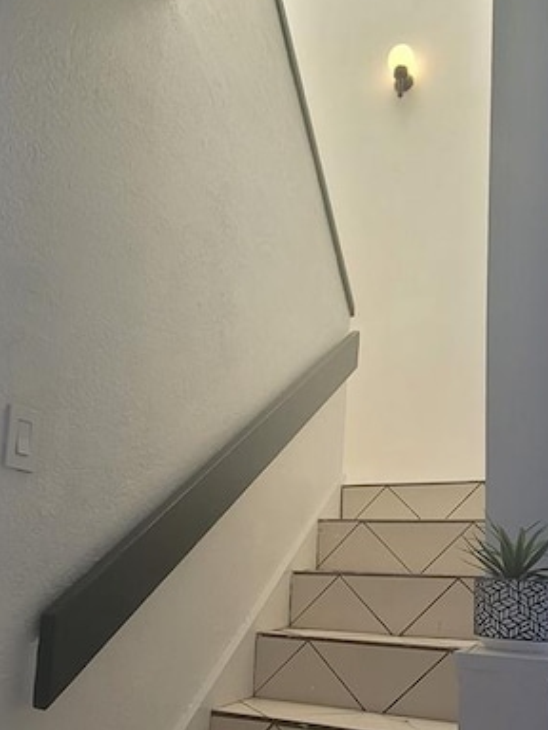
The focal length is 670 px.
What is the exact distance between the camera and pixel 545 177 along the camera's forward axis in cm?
122

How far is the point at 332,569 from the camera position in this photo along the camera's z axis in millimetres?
2286

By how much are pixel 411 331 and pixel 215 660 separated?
203 centimetres

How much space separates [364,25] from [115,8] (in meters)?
2.22

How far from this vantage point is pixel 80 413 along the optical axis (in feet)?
4.20

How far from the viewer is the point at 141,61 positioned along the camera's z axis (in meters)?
1.63

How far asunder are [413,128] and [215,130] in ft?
5.83

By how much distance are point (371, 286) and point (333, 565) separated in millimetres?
1570

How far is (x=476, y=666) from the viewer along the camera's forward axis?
30.2 inches

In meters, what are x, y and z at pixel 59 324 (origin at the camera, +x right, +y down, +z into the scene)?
(-0.38, -0.06, 1.27)

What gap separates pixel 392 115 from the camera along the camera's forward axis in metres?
3.49

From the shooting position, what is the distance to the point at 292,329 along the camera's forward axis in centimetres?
232

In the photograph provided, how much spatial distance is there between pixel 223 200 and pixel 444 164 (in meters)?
1.75

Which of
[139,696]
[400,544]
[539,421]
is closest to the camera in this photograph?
[539,421]

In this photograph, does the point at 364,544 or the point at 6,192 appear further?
the point at 364,544

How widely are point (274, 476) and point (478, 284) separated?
1.57 meters

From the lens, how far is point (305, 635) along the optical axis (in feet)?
5.76

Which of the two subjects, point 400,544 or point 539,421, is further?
point 400,544

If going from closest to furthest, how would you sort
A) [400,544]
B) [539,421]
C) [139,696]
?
[539,421], [139,696], [400,544]

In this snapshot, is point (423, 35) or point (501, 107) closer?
point (501, 107)

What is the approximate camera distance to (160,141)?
1666 millimetres

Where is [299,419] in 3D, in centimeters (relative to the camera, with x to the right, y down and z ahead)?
(8, 19, 214)

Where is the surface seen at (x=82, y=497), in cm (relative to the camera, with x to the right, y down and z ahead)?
(-36, 26, 125)
